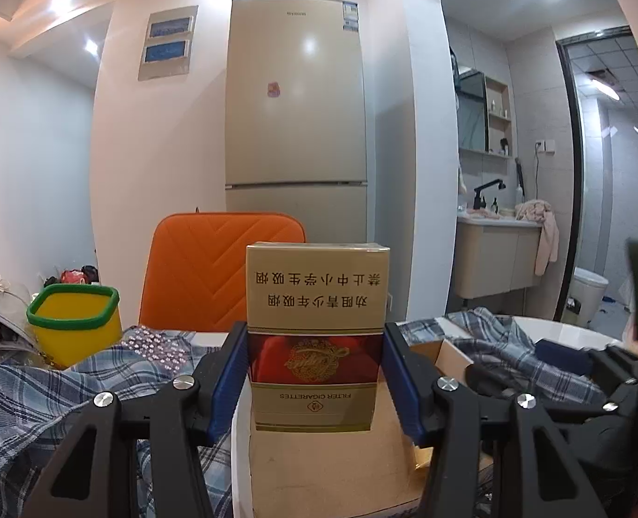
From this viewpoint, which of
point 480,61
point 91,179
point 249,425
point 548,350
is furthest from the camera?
point 480,61

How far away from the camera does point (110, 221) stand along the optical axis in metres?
1.33

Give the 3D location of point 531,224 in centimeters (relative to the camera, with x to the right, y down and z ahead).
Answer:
(125.5, -19.5, 133.1)

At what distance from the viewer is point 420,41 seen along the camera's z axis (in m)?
1.00

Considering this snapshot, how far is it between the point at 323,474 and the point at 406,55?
147.7cm

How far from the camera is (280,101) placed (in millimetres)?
914

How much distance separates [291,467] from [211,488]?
0.07 m

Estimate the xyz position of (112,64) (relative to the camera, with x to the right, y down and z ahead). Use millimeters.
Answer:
(-1257, -1186, 1081)

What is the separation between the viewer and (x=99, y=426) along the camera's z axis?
0.160ft

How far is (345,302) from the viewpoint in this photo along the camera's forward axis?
114 millimetres

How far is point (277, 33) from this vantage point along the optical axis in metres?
0.83

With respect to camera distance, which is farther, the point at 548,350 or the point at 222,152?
the point at 222,152

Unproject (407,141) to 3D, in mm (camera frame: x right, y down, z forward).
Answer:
(411, -539, 1199)

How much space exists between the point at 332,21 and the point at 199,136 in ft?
2.95

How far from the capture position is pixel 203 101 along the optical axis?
128.6 cm

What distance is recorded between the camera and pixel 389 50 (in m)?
1.19

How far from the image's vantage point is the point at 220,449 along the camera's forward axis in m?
0.21

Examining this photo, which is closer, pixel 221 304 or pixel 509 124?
pixel 221 304

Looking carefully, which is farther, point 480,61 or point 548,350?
point 480,61

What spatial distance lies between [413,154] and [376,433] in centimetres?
117.4

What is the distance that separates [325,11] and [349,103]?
445 mm

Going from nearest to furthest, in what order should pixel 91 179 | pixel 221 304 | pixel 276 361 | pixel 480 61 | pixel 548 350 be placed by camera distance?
pixel 276 361 → pixel 548 350 → pixel 221 304 → pixel 91 179 → pixel 480 61

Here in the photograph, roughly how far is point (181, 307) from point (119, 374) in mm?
278
